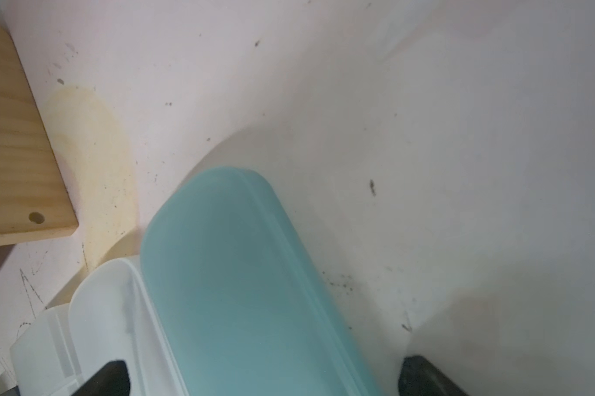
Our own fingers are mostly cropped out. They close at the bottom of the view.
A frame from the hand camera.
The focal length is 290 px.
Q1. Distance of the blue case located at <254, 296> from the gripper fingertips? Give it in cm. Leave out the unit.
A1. 2.6

